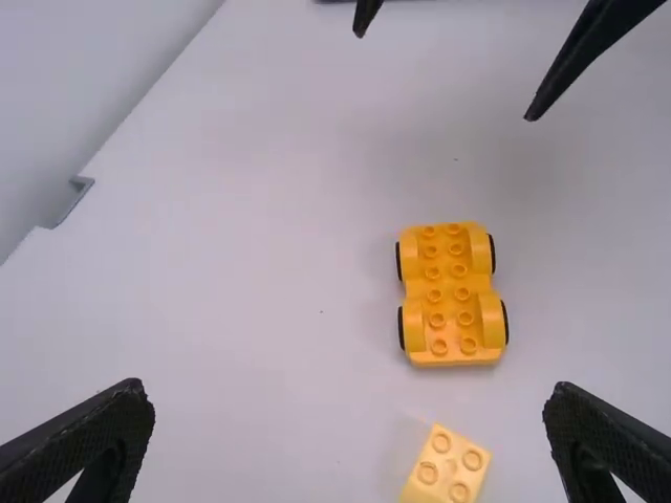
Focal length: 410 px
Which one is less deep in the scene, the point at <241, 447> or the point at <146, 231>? point at <241, 447>
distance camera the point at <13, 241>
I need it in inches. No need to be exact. 16
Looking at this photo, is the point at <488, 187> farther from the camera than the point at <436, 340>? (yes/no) Yes
